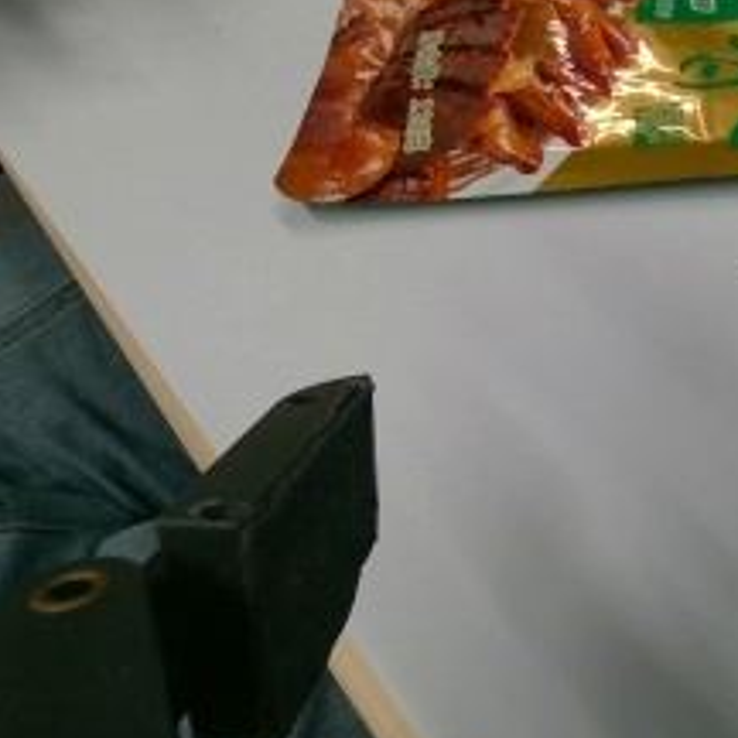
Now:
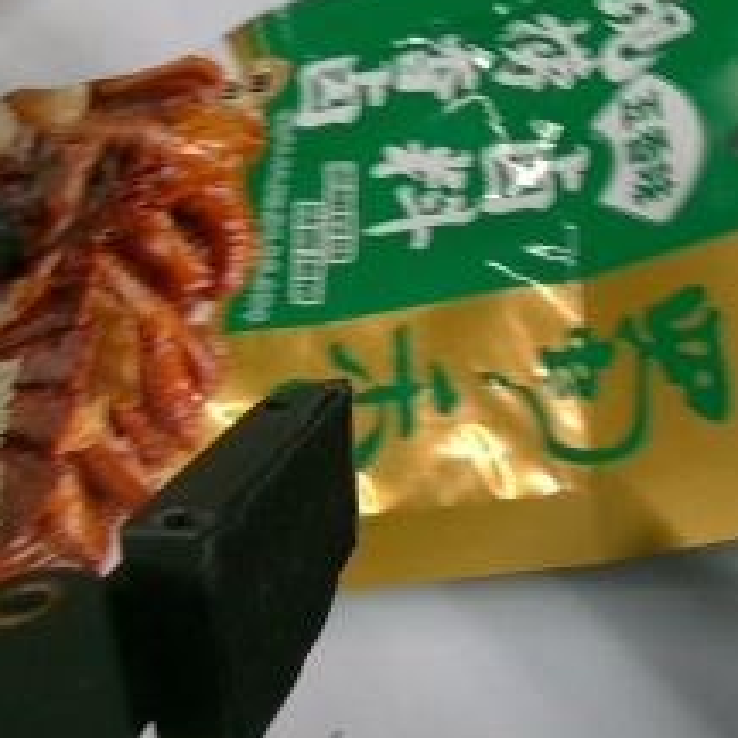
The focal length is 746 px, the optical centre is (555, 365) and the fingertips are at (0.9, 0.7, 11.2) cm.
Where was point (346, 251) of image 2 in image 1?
out of view
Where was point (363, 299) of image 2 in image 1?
out of view
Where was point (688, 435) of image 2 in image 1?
out of view
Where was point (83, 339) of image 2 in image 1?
[507, 18]
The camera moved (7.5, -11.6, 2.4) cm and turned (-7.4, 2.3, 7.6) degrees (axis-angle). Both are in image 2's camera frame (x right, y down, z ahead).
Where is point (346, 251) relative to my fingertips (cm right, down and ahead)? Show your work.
Match in image 1: out of view, so can't triangulate
Depth by eye ≈ 17.2 cm
Right of the camera = (x - centre x) · depth / focal length = (346 - 555) · 17.2 / 746 = -4.8 cm
Down from the camera = (y - centre y) · depth / focal length = (251 - 365) · 17.2 / 746 = -2.6 cm
Offset = (right, down, depth) - fingertips = (-4.8, -2.6, 17.2) - (0.9, 0.7, 11.2) = (-5.7, -3.3, 6.0) cm
Between the fingers? no
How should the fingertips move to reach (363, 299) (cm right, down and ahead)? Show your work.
Match in image 1: out of view, so can't triangulate
Depth by eye ≈ 16.7 cm
Right of the camera = (x - centre x) · depth / focal length = (363 - 555) · 16.7 / 746 = -4.3 cm
Down from the camera = (y - centre y) · depth / focal length = (299 - 365) · 16.7 / 746 = -1.5 cm
Offset = (right, down, depth) - fingertips = (-4.3, -1.5, 16.7) - (0.9, 0.7, 11.2) = (-5.2, -2.2, 5.5) cm
Between the fingers? no
